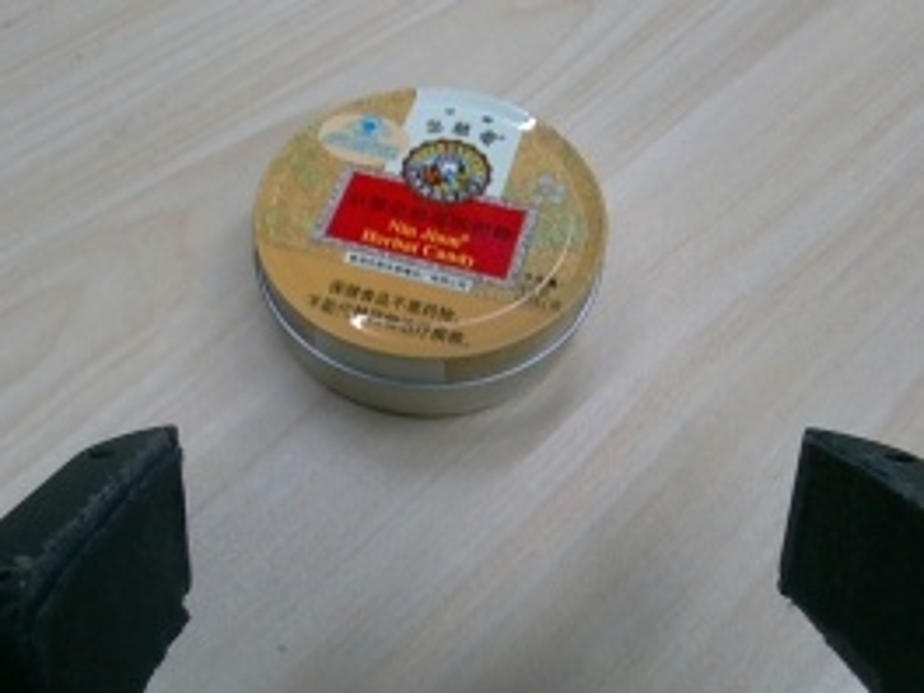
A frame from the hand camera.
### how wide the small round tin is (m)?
~0.066m.

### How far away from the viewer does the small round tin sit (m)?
~0.151m.

